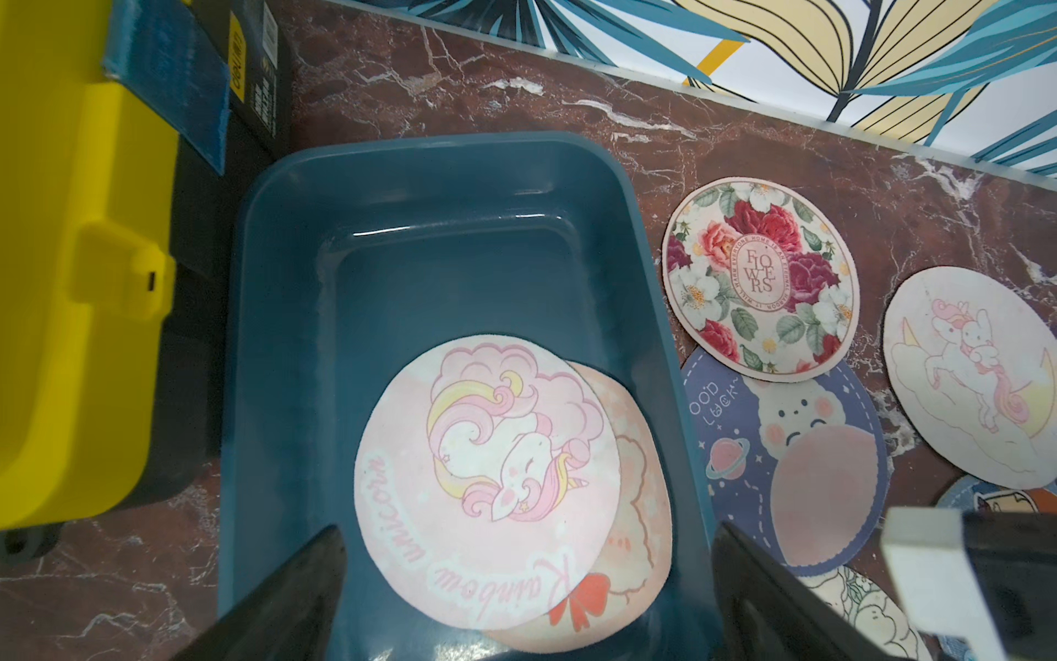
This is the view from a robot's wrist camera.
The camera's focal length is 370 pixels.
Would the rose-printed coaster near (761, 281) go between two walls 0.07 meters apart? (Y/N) N
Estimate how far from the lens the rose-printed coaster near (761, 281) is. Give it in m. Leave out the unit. 0.321
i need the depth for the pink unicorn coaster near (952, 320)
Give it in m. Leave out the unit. 0.331
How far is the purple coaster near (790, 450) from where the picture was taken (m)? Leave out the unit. 0.289
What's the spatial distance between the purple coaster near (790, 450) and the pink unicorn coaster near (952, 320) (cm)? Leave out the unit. 20.4
